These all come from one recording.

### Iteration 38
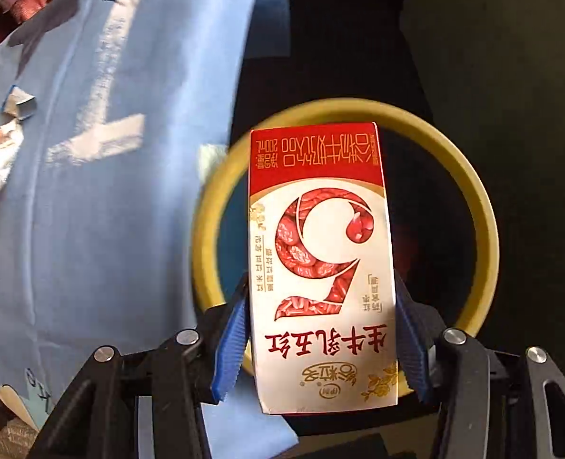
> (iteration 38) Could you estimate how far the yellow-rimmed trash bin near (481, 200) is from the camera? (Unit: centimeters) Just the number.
18.9

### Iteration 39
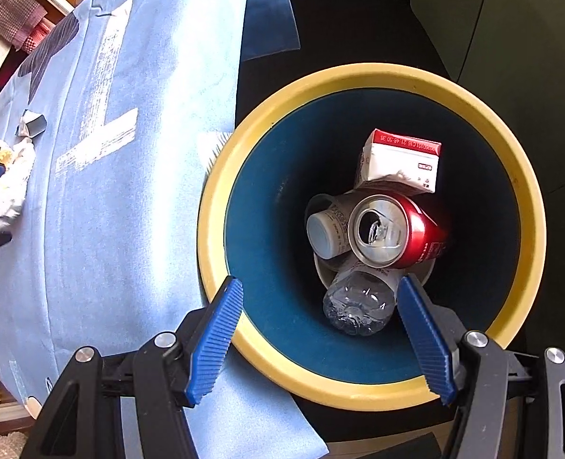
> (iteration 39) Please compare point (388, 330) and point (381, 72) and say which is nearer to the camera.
point (381, 72)
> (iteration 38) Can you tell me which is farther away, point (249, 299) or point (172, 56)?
point (172, 56)
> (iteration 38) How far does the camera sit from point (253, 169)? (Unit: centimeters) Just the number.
10.9
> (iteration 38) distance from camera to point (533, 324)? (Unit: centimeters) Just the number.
38.8
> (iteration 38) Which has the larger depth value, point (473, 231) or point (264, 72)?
point (264, 72)
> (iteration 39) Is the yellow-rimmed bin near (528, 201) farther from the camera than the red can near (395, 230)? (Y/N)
N
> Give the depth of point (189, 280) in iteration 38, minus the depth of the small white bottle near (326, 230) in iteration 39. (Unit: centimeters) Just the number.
-6.8
